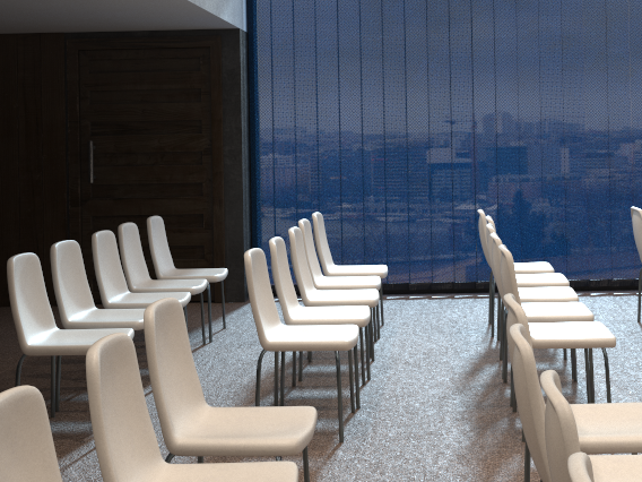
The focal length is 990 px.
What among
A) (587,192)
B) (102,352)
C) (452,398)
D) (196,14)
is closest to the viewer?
(102,352)

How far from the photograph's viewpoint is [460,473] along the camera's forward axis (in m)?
4.37

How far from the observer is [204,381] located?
6.23 meters

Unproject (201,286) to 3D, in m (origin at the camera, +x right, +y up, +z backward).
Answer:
(-0.81, -0.30, -7.00)

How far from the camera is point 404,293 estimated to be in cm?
927

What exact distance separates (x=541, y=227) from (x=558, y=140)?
0.81 m

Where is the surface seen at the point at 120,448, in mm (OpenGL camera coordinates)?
(-564, -581, -2980)

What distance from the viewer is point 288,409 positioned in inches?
147

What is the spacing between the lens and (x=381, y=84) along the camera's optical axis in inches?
355

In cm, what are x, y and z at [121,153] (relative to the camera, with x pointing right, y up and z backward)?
(-180, 80, -915)

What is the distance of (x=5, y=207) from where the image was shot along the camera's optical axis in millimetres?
9268

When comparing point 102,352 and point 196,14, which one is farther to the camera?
point 196,14

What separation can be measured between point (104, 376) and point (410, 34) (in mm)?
6532

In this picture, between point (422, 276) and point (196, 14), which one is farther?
point (422, 276)

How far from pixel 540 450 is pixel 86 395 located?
3.89 metres

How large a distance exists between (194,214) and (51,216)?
128cm

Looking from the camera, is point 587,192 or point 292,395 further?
point 587,192

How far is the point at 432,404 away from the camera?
18.0ft

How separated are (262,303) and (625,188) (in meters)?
4.79

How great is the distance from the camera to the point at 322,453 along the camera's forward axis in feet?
15.6

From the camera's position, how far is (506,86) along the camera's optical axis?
348 inches

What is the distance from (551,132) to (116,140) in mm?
3937

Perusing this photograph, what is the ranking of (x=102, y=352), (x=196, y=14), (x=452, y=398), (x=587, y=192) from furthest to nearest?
(x=587, y=192) → (x=196, y=14) → (x=452, y=398) → (x=102, y=352)
